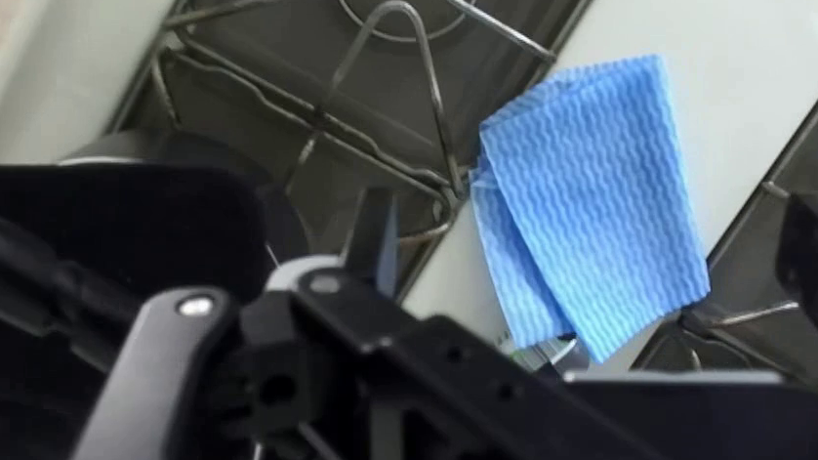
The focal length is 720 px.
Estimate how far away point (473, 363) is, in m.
0.089
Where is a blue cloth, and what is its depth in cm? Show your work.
Location: (592, 246)
Endpoints: (555, 74), (614, 350)
Size in pixels = √((614 - 555)² + (350 - 74)²) = 282 px
Real size ≈ 18.0 cm
Distance = focal length × real size / size in pixels = 720 × 18.0 / 282 = 46.0 cm
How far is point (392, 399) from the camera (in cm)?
9.2
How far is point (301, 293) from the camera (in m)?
0.110
